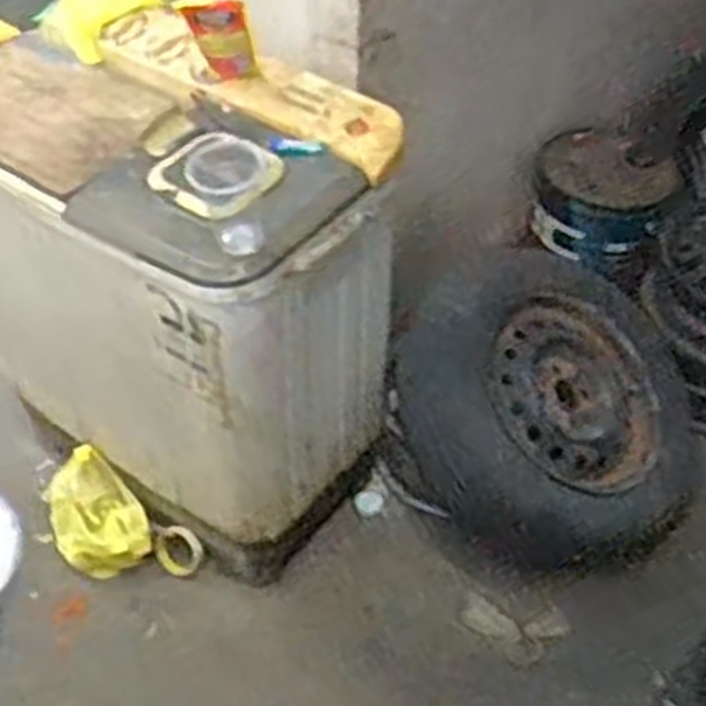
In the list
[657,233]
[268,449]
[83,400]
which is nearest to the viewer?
[268,449]

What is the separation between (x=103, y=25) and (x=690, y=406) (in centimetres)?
123.1

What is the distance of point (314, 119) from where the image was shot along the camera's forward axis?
1.484 metres

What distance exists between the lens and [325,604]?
1837mm

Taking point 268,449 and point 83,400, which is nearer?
point 268,449

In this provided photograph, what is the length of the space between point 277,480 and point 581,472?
1.730 feet

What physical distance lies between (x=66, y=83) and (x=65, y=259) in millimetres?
316

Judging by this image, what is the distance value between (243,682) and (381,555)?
32.9 centimetres

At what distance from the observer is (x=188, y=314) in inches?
54.44

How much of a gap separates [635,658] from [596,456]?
337mm

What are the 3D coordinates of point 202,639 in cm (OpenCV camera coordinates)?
(-25.9, 49.2, 182.8)

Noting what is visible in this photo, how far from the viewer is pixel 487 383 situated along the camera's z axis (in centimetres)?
181.8

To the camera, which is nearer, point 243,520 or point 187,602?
point 243,520

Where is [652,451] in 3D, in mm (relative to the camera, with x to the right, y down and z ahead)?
(535, 175, 1880)

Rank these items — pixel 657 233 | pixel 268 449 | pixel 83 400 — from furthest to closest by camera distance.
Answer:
pixel 657 233
pixel 83 400
pixel 268 449

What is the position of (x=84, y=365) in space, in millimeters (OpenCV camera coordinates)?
(-435, 20, 1715)

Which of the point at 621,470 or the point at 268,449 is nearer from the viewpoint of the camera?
the point at 268,449

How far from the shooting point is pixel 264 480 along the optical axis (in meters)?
1.633

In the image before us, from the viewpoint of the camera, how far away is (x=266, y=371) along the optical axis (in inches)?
59.57

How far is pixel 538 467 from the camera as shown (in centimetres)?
181.2

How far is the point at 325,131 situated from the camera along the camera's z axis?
146.4 cm

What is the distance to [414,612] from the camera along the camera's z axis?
1.798 m

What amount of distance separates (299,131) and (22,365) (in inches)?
27.42
